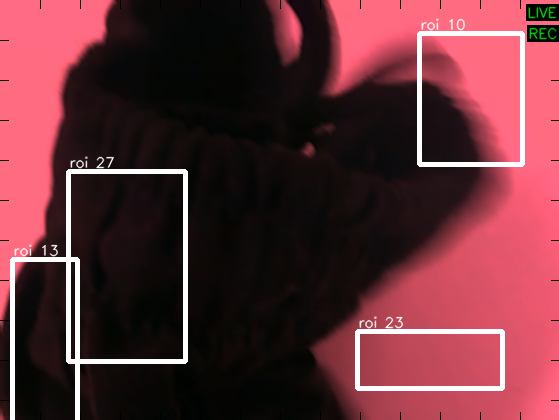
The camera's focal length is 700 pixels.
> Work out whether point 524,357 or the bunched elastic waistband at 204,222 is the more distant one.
point 524,357
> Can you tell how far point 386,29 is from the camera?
~0.269 m
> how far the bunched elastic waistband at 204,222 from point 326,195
~0.023 m
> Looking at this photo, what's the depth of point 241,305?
~0.124 m
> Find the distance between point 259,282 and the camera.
~0.125 m
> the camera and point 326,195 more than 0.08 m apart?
yes
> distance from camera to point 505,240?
~0.250 m
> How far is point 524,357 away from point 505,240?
~0.041 m
